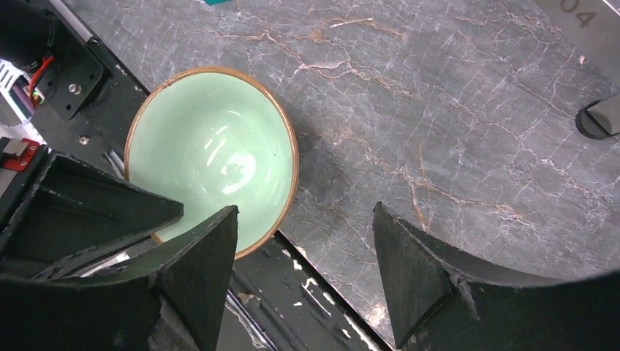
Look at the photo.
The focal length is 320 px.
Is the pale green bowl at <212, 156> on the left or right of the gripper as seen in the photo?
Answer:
left
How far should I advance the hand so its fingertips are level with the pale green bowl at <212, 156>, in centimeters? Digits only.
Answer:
7.3
